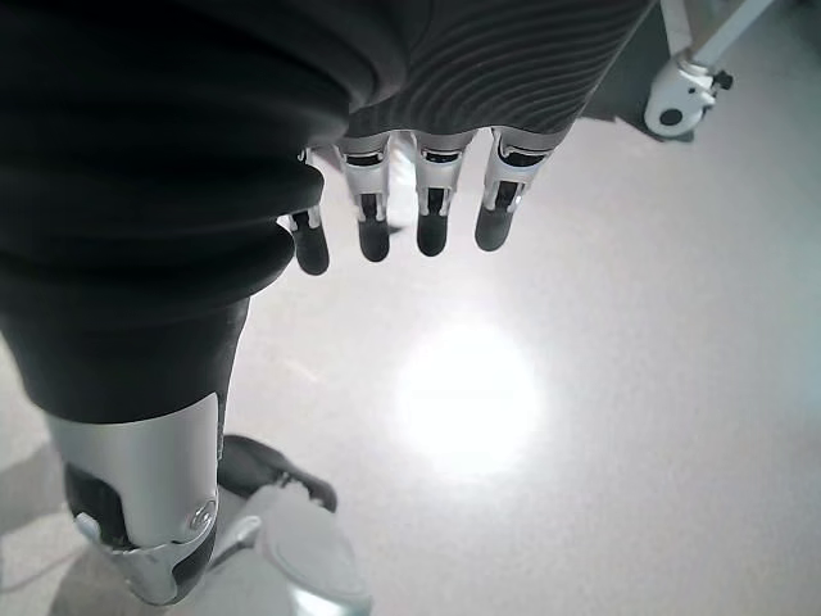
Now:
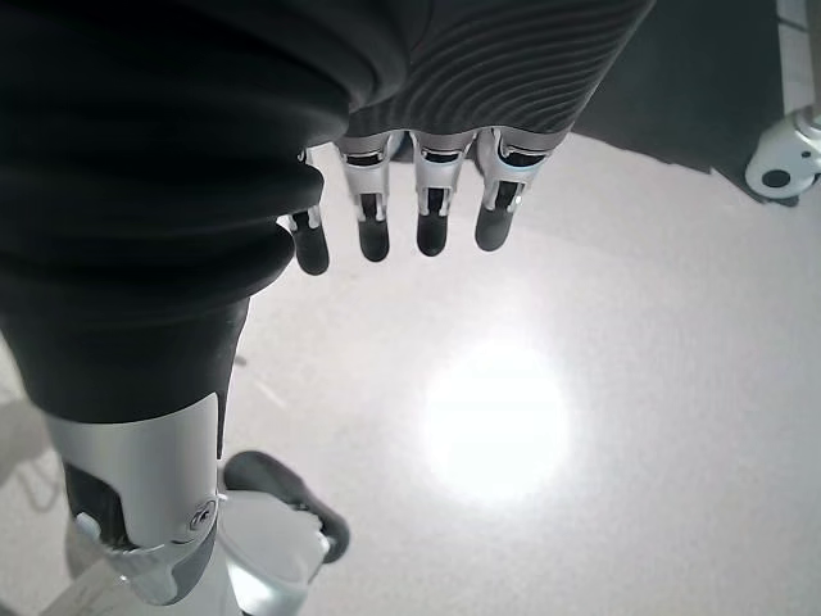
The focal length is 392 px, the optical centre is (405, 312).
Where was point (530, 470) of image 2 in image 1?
[495, 407]
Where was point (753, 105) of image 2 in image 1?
[644, 57]
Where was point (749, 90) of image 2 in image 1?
[638, 43]
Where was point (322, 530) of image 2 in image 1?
[309, 496]
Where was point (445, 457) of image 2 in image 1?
[416, 409]
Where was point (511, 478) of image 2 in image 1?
[479, 417]
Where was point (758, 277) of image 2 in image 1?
[669, 207]
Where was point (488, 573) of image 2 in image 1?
[471, 506]
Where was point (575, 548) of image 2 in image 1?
[546, 469]
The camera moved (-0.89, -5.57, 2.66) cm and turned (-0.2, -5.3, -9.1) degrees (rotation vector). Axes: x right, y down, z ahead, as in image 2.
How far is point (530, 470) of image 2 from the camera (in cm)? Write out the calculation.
In image 1: (495, 407)
Lens distortion: small
Without the rotation = (495, 407) rotated by (0.2, 5.3, 9.1) degrees = (517, 424)
Parallax in y = 424 - 470 = -46 px
Pixels from centre = 424 - 312 = 112 px
Depth = (focal length × move down - pixels from centre × move ahead) / parallax = (392 × (-5.57) - 112 × 2.66) / (-46) = (-2183.44 - 297.92) / (-46) = -2481.36 / (-46) = 53.9 cm
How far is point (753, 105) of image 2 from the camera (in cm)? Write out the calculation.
In image 1: (644, 57)
Lens distortion: small
Without the rotation = (644, 57) rotated by (0.2, 5.3, 9.1) degrees = (739, 84)
Parallax in y = 84 - 105 = -21 px
Pixels from centre = 84 - 312 = -228 px
Depth = (focal length × move down - pixels from centre × move ahead) / parallax = (392 × (-5.57) - (-228) × 2.66) / (-21) = (-2183.44 - (-606.48)) / (-21) = -1576.96 / (-21) = 75.1 cm
